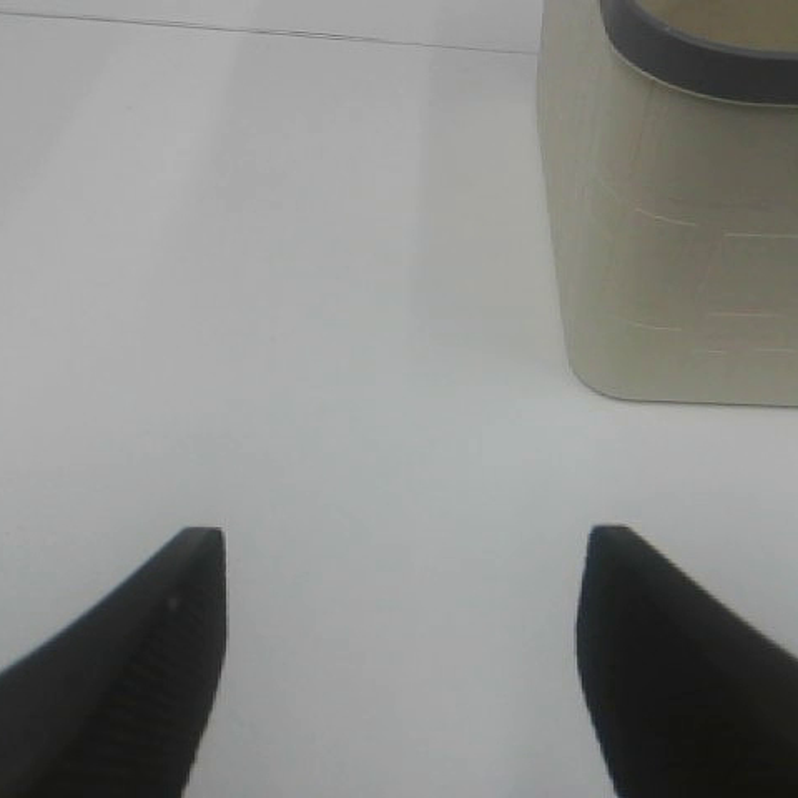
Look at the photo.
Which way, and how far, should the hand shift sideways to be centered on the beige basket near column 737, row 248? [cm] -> right by 15.1 centimetres
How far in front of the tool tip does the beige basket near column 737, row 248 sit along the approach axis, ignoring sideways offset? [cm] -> 25.4 centimetres
